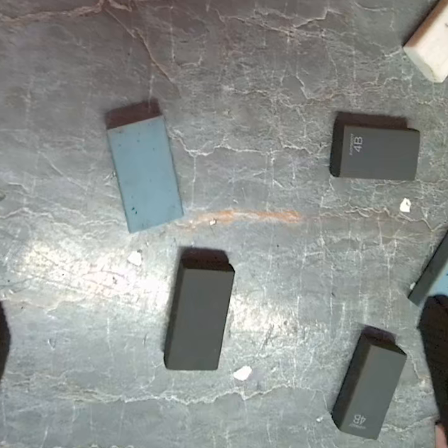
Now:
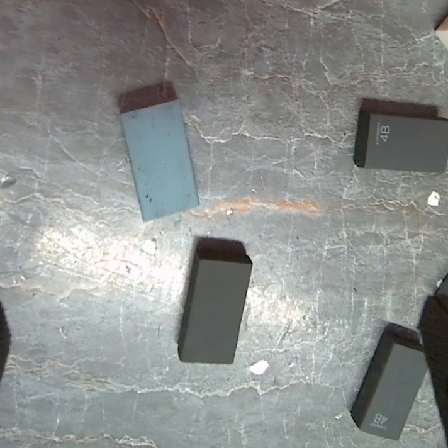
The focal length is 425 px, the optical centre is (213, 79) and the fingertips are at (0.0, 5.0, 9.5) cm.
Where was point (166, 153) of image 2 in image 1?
[151, 167]
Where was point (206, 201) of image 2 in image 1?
[189, 212]
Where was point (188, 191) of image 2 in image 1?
[172, 203]
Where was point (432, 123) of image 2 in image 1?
[402, 133]
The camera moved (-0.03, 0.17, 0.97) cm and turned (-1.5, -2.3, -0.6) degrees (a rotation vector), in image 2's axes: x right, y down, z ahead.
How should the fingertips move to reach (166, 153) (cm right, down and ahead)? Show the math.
Match in image 1: (151, 167)
Lens distortion: small
Without the rotation = (151, 167) rotated by (1.5, 2.3, 0.6) degrees = (168, 154)
Disparity in x = 168 - 166 = 2 px, too small to triangulate
Depth ≈ 17.3 cm
Right of the camera ≈ -1.9 cm
Down from the camera ≈ 2.8 cm
From the fingertips = (right, down, depth) - fingertips = (-1.9, 2.8, 17.3) - (0.0, 5.0, 9.5) = (-1.9, -2.2, 7.8) cm
Between the fingers? no
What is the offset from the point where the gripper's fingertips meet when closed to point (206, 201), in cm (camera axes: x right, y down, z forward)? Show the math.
Match in image 1: (189, 212)
Lens distortion: small
Without the rotation = (189, 212) rotated by (1.5, 2.3, 0.6) degrees = (205, 200)
Disparity in x = 205 - 206 = -1 px, too small to triangulate
Depth ≈ 19.1 cm
Right of the camera ≈ -0.3 cm
Down from the camera ≈ 5.1 cm
From the fingertips = (right, down, depth) - fingertips = (-0.3, 5.1, 19.1) - (0.0, 5.0, 9.5) = (-0.3, 0.1, 9.6) cm
Between the fingers? no
